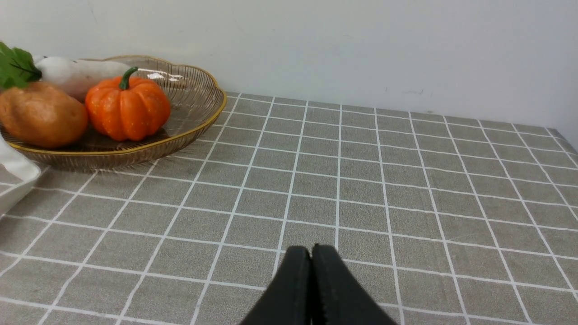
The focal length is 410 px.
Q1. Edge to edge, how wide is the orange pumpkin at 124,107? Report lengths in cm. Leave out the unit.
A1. 8.0

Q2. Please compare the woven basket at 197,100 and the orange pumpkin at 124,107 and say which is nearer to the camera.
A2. orange pumpkin

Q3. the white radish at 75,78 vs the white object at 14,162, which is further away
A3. white radish

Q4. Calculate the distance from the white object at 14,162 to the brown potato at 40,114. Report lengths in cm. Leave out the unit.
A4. 5.4

